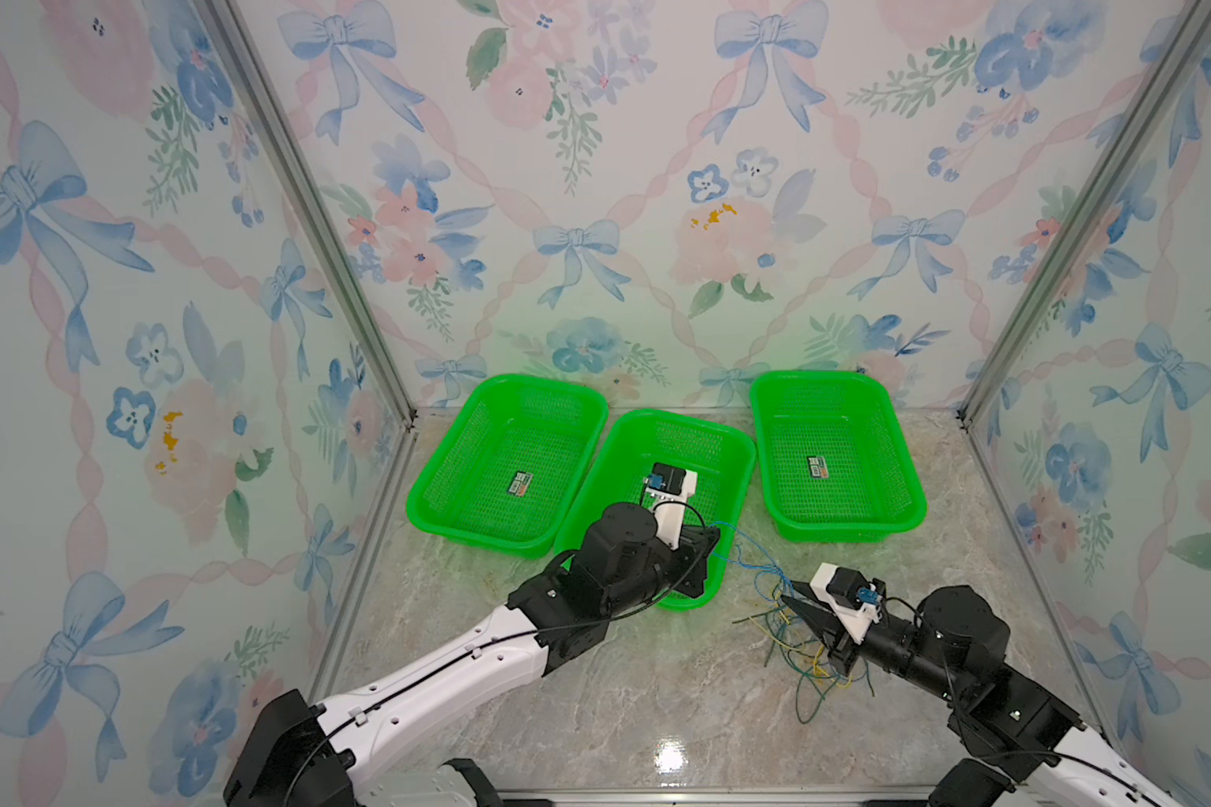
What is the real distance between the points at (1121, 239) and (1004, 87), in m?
0.291
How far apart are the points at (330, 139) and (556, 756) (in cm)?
93.6
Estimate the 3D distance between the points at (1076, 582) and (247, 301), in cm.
130.5
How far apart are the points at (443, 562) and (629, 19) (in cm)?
84.1
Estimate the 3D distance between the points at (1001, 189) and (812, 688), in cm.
81.2
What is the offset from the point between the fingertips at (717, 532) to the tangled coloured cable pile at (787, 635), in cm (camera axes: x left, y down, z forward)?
-12.7, 17.8, 16.8
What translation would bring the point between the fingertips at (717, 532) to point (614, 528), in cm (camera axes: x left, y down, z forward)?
11.8, -2.3, -18.6
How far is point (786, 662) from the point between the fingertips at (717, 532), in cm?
26.8
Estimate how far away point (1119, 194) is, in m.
0.876
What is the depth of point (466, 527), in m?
1.048
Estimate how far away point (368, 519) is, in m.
1.122
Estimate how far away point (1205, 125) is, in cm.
74.9
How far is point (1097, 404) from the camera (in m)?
0.923
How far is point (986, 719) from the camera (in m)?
0.541
